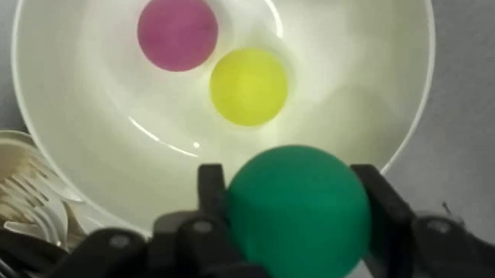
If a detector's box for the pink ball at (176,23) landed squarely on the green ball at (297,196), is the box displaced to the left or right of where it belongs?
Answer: Right
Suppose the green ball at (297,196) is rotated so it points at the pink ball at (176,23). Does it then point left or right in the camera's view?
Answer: Left
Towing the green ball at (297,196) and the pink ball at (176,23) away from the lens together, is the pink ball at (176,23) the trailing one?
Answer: No
